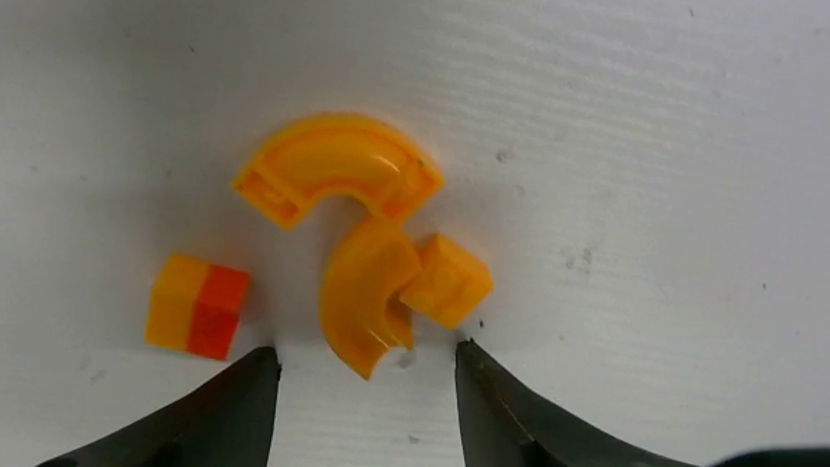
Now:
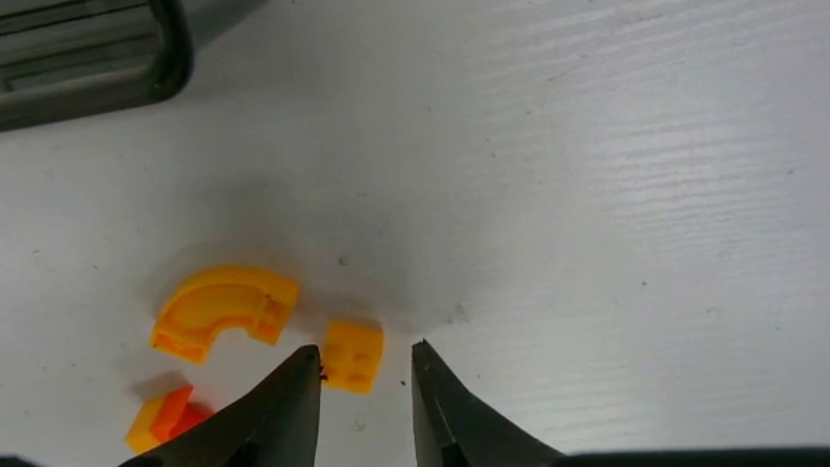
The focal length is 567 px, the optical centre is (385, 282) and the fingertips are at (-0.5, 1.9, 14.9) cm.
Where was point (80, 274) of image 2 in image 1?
[169, 54]
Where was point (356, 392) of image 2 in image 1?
[443, 322]
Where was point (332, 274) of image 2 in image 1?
[482, 166]
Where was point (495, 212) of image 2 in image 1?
[680, 159]
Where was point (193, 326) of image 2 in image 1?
[299, 176]
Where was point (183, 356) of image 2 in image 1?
[269, 211]
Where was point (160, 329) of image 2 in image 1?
[258, 166]
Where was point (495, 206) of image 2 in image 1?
[684, 152]
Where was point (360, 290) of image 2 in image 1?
[502, 196]
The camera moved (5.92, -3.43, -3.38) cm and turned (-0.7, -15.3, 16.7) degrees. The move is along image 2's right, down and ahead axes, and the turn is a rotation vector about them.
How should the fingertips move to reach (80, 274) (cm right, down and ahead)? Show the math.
In image 1: (169, 54)
Lens distortion: small
Corrected for the turn = (169, 54) rotated by (0.7, 15.3, -16.7) degrees = (275, 109)
Shift in x = 275 - 80 = 195 px
Pixels from centre = 275 - 385 = -110 px
Depth = (focal length * move right - pixels from centre * move ahead) / shift = (567 * 5.92 - (-110) * (-3.38)) / 195 = (3356.64 - 371.8) / 195 = 2984.84 / 195 = 15.3 cm
Right of the camera = (x - centre x) * depth / focal length = (80 - 385) * 15.3 / 567 = -8.2 cm
Down from the camera = (y - centre y) * depth / focal length = (274 - 282) * 15.3 / 567 = -0.2 cm
Offset = (right, down, depth) - fingertips = (-8.2, -0.2, 15.3) - (-0.5, 1.9, 14.9) = (-7.7, -2.1, 0.4) cm
Between the fingers? no
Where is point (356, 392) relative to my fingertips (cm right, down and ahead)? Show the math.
In image 1: (443, 322)
Lens distortion: small
Corrected for the turn = (443, 322) rotated by (0.7, 15.3, -16.7) degrees = (611, 275)
Shift in x = 611 - 356 = 255 px
Pixels from centre = 611 - 385 = 226 px
Depth = (focal length * move right - pixels from centre * move ahead) / shift = (567 * 5.92 - 226 * (-3.38)) / 255 = (3356.64 - (-763.88)) / 255 = 4120.52 / 255 = 16.2 cm
Right of the camera = (x - centre x) * depth / focal length = (356 - 385) * 16.2 / 567 = -0.8 cm
Down from the camera = (y - centre y) * depth / focal length = (392 - 282) * 16.2 / 567 = 3.1 cm
Offset = (right, down, depth) - fingertips = (-0.8, 3.1, 16.2) - (-0.5, 1.9, 14.9) = (-0.3, 1.2, 1.3) cm
Between the fingers? maybe
